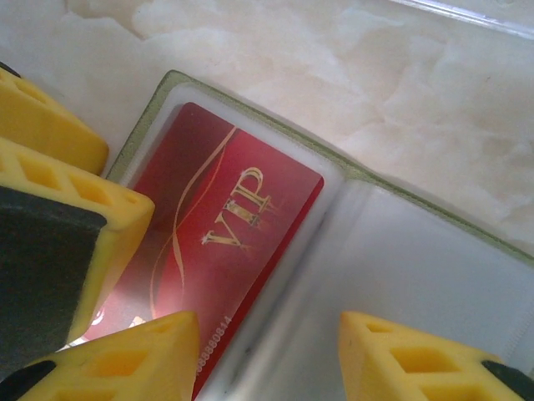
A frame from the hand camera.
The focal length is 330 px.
Check whether the red credit card sits less than 70 mm away from the jaw tips. Yes or no?
Answer: Yes
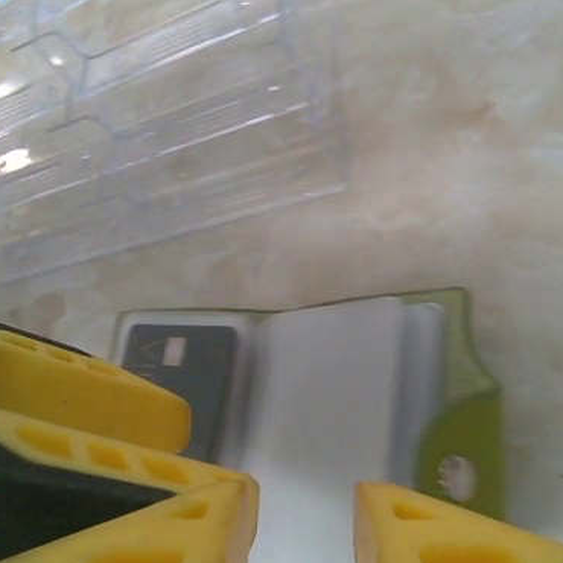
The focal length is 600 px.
Check whether the black card sits less than 200 mm away from the jaw tips. Yes or no?
Answer: Yes
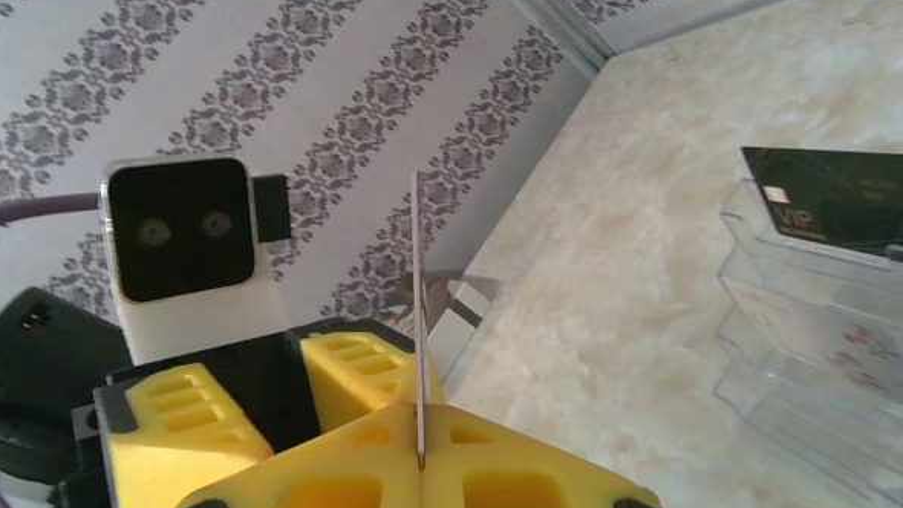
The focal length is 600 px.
Check whether the black card sits less than 400 mm away from the jaw tips. Yes or no?
Answer: Yes
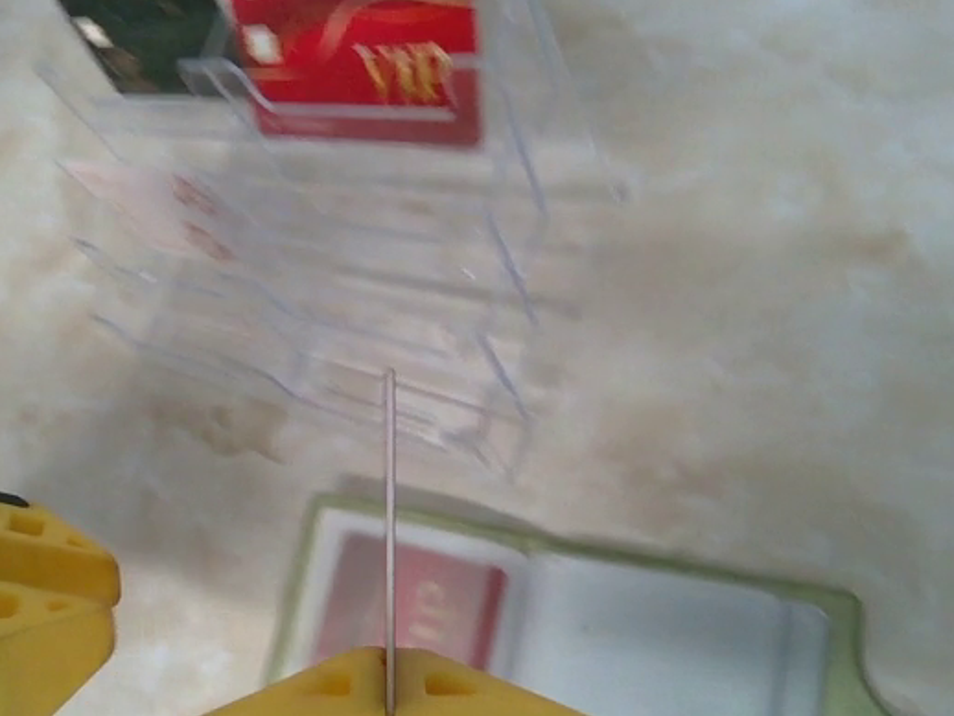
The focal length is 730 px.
Check whether the red VIP card at pixel [361, 37] sits less than 300 mm away from the jaw tips. Yes or no?
Answer: Yes
